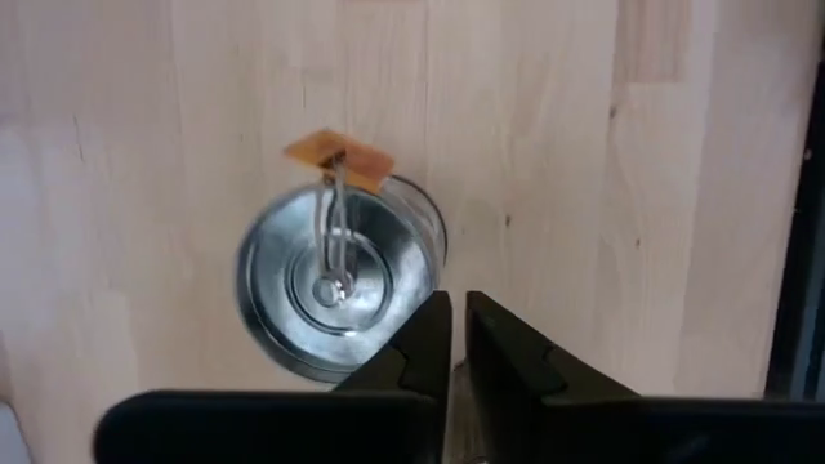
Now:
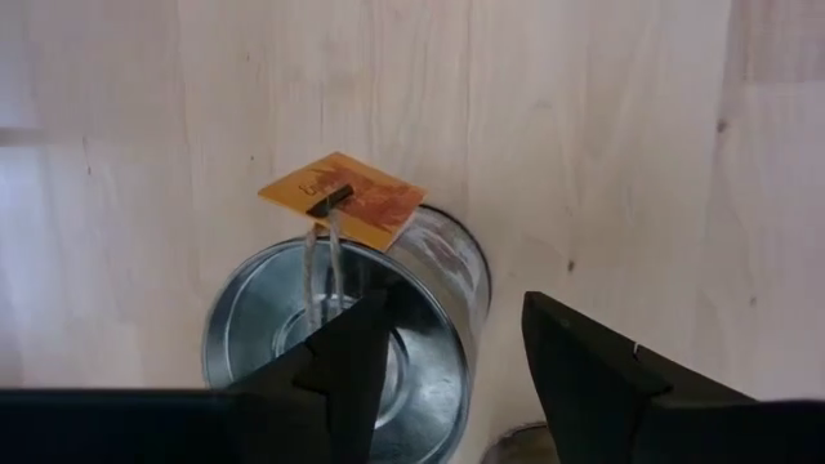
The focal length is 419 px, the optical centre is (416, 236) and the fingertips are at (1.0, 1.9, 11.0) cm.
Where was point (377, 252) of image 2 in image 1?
[373, 195]
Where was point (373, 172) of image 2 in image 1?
[355, 142]
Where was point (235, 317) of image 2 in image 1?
[257, 251]
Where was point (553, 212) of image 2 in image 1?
[494, 178]
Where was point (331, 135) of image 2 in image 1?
[313, 117]
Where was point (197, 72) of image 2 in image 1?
[191, 63]
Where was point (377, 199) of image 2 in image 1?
[363, 159]
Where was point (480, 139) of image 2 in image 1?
[436, 121]
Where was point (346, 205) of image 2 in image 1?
[342, 162]
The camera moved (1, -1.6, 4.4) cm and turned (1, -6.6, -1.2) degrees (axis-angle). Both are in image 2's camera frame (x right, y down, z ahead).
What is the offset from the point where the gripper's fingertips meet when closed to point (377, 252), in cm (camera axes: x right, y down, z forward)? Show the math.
Same point in image 1: (373, 195)
Lens distortion: small
Without the rotation = (373, 195) rotated by (-1, 6.6, 1.2) degrees = (422, 202)
Parallax in y = 202 − 252 = -50 px
Pixels from centre = 202 − 236 = -34 px
Depth = (focal length × move down − pixels from centre × move ahead) / parallax = (419 × (-1.6) − (-34) × 4.4) / (-50) = (-670.4 − (-149.6)) / (-50) = -520.8 / (-50) = 10.4 cm
Right of the camera = (x − centre x) × depth / focal length = (377 − 416) × 10.4 / 419 = -1.0 cm
Down from the camera = (y − centre y) × depth / focal length = (252 − 236) × 10.4 / 419 = 0.4 cm
Offset = (right, down, depth) − fingertips = (-1.0, 0.4, 10.4) − (1.0, 1.9, 11.0) = (-2.0, -1.5, -0.6) cm
Between the fingers? maybe
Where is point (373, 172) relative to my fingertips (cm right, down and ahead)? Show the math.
Same point in image 1: (355, 142)
Lens distortion: small
Without the rotation = (355, 142) rotated by (-1, 6.6, 1.2) degrees = (406, 150)
Parallax in x = 406 − 373 = 33 px
Pixels from centre = 406 − 416 = -10 px
Depth = (focal length × move right − pixels from centre × move ahead) / parallax = (419 × 1 − (-10) × 4.4) / 33 = (419 − (-44)) / 33 = 463 / 33 = 14.0 cm
Right of the camera = (x − centre x) × depth / focal length = (373 − 416) × 14.0 / 419 = -1.4 cm
Down from the camera = (y − centre y) × depth / focal length = (172 − 236) × 14.0 / 419 = -2.1 cm
Offset = (right, down, depth) − fingertips = (-1.4, -2.1, 14.0) − (1.0, 1.9, 11.0) = (-2.4, -4.0, 3.0) cm
Between the fingers? no
